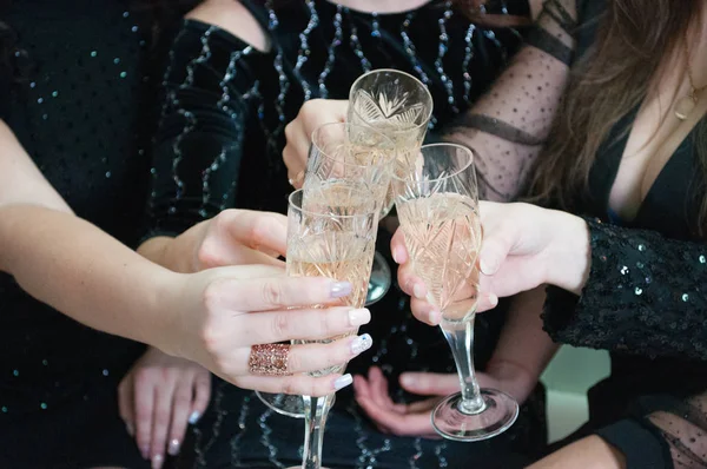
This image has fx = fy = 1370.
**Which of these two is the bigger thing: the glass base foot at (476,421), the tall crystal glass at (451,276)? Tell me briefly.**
the tall crystal glass

